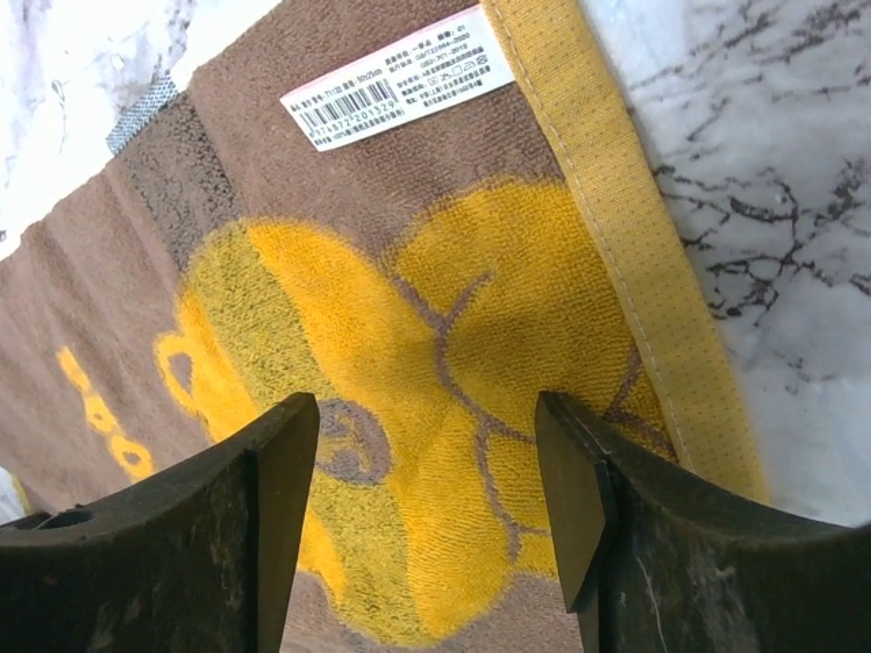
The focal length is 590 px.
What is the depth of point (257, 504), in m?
0.103
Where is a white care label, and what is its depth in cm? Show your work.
Position in the image: (441, 67)
Opposite edges: (380, 50), (411, 120)
Apparent span = sqrt((411 - 380)^2 + (120 - 50)^2) = 77 px
Physical span ≈ 1.6 cm
Distance = focal length * physical span / apparent span = 590 * 1.6 / 77 = 12.3 cm
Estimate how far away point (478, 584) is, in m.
0.196
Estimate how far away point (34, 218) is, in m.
0.256
